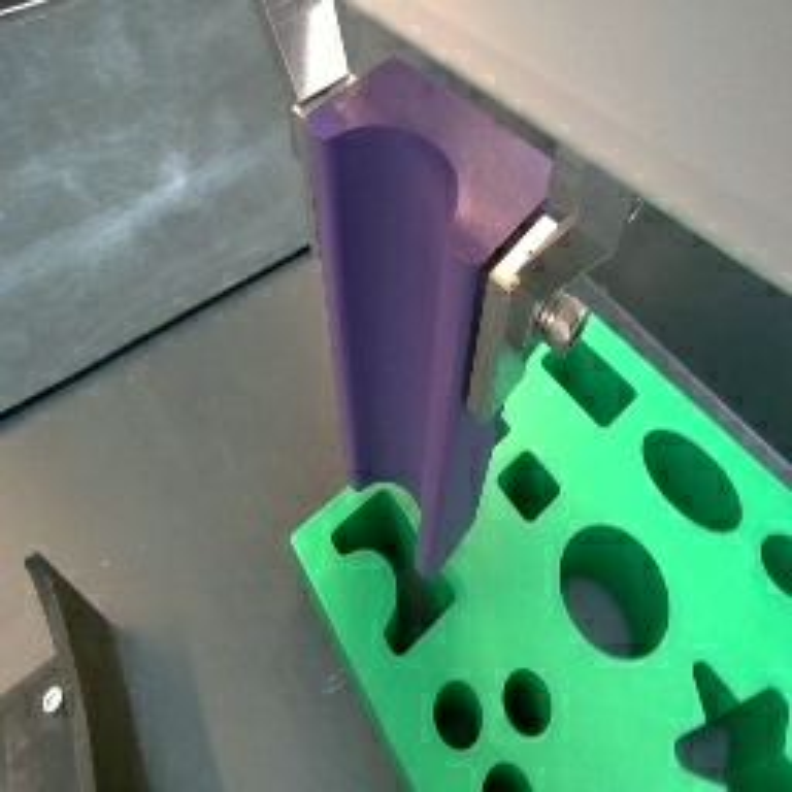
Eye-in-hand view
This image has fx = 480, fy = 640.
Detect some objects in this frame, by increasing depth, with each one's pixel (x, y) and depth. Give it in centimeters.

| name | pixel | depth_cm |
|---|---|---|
| black plastic part | [91, 744] | 20.9 |
| green shape sorting board | [614, 614] | 27.7 |

